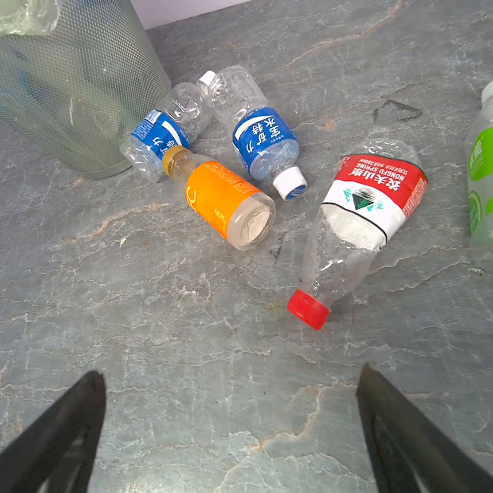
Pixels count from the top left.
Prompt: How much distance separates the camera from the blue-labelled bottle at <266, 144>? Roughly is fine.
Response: It's roughly 310 mm from the lens.

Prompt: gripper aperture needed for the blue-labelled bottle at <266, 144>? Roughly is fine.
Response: 56 mm, roughly.

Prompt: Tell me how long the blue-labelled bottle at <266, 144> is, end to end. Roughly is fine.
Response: Somewhere around 164 mm.

